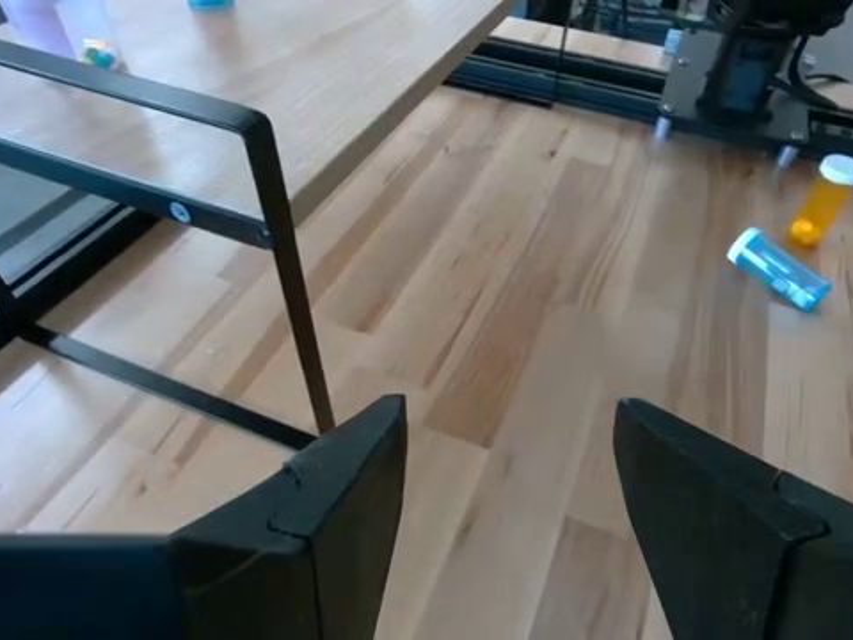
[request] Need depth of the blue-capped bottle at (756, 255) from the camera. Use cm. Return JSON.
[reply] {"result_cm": 37.8}
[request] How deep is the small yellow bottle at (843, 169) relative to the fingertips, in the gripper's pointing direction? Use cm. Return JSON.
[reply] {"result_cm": 29.1}
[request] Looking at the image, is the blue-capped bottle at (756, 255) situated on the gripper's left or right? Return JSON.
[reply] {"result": "right"}
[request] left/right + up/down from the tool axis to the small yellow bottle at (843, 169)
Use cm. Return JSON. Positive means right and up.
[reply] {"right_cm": 23.4, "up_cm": 2.3}
